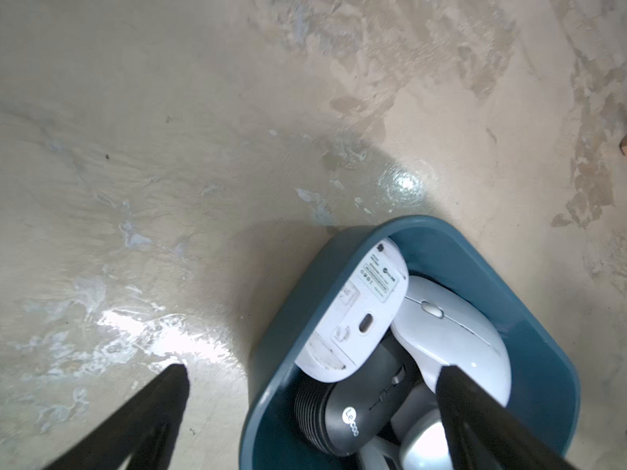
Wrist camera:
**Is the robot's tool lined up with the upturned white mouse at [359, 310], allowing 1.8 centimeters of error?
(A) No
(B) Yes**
(A) No

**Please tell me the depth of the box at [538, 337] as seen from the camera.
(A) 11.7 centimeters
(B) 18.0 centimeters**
(B) 18.0 centimeters

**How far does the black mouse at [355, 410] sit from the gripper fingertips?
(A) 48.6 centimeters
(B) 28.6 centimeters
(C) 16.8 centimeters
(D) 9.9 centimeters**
(D) 9.9 centimeters

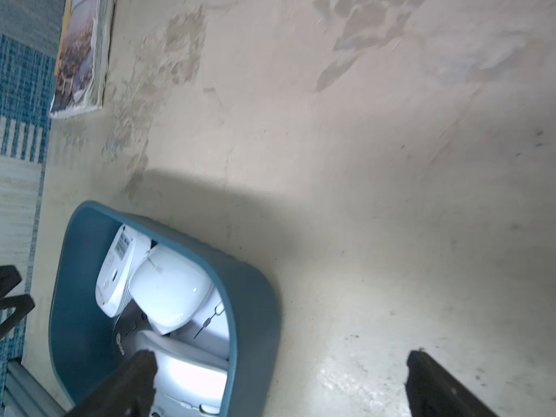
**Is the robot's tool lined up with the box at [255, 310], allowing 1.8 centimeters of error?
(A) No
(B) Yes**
(A) No

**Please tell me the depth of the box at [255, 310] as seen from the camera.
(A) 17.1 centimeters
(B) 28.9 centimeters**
(A) 17.1 centimeters

